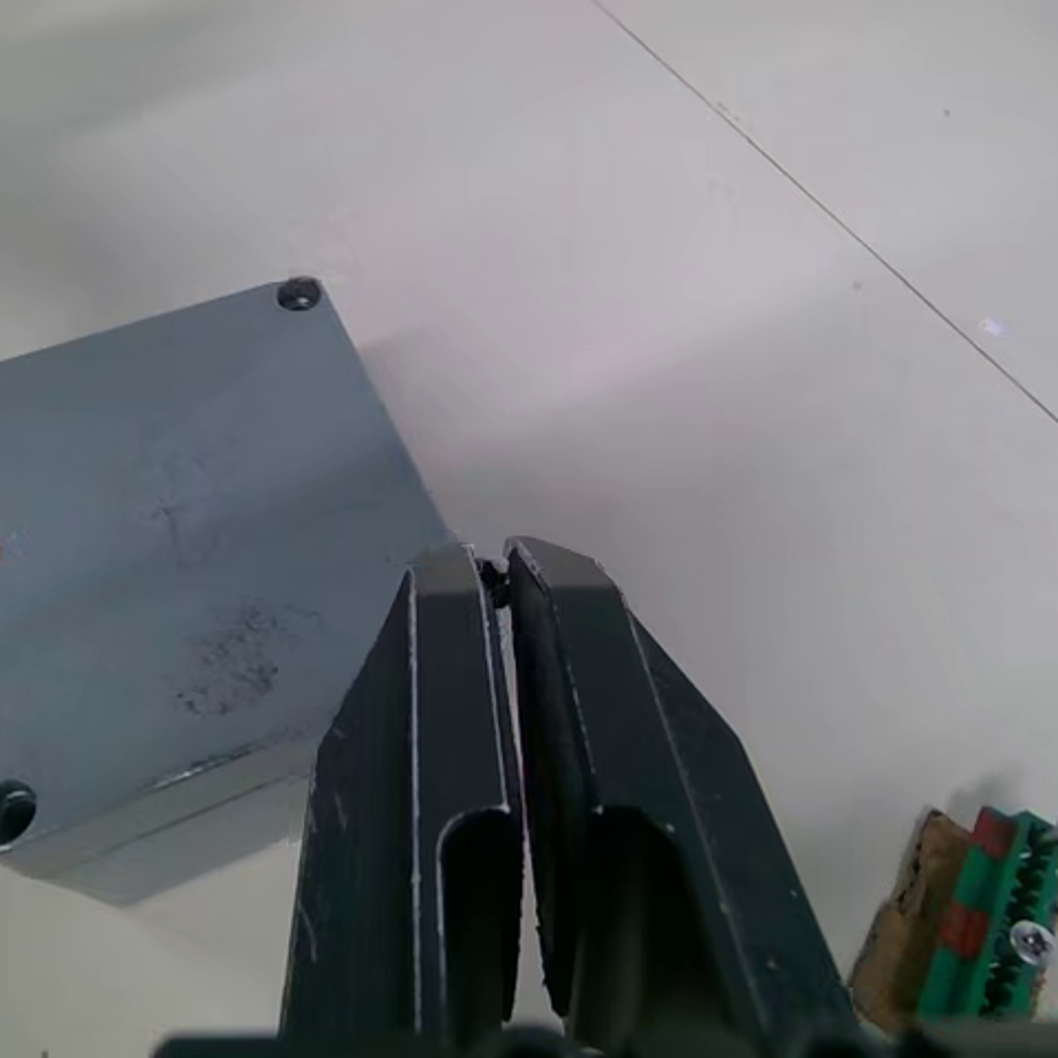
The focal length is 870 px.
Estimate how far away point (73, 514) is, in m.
0.125
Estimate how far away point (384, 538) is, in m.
0.125
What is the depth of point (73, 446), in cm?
13.1
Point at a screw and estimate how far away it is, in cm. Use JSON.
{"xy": [1034, 946], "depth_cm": 13.3}
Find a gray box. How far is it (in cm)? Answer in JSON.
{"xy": [173, 512], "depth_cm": 12.5}
